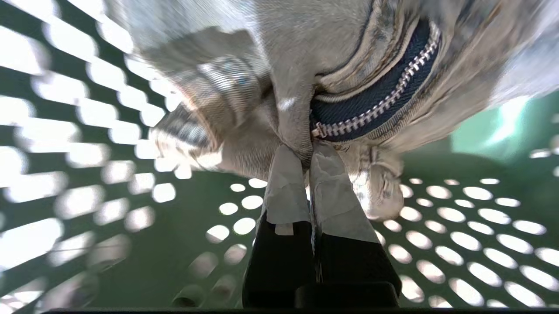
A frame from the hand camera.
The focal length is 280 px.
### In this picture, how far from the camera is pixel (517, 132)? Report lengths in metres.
It's 0.261 metres away.

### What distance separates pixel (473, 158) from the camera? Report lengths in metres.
0.282 metres.

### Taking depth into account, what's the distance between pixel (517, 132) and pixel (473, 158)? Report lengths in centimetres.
Straight line: 4.2 centimetres.

